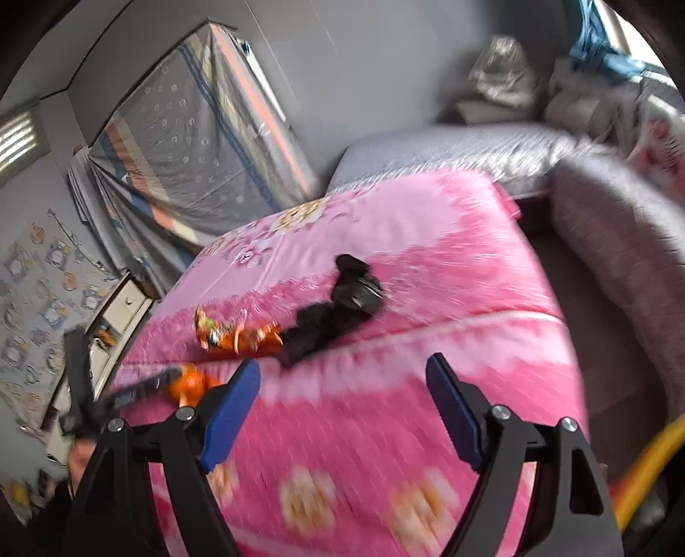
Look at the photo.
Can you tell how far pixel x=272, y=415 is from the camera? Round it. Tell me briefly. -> 21 cm.
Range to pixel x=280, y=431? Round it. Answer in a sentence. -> The camera is 19 cm from pixel x=280, y=431.
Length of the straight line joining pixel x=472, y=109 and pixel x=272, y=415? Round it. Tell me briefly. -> 169 cm
